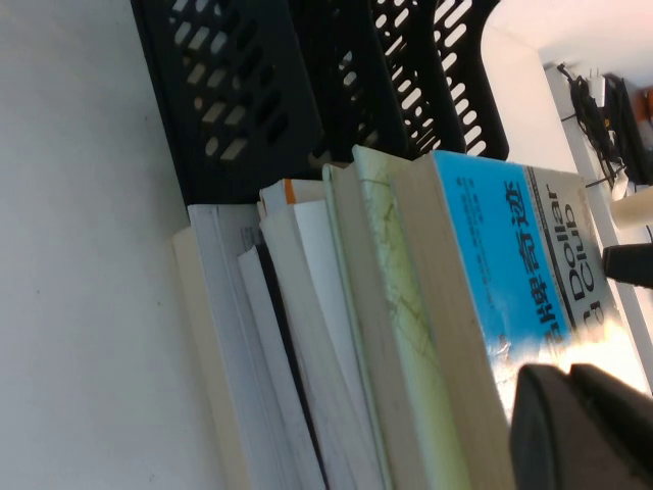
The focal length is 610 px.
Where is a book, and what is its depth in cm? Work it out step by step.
Position in the image: (395, 347)
Edge pixels: (354, 328), (424, 315)
Size in pixels = sqrt((424 - 354)^2 + (328 - 315)^2) = 71 px
Real size: about 3.2 cm
Distance from the camera = focal length * real size / size in pixels = 610 * 3.2 / 71 = 27.5 cm
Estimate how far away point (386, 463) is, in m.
0.26
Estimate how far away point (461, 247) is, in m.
0.28
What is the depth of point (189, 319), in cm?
34.5
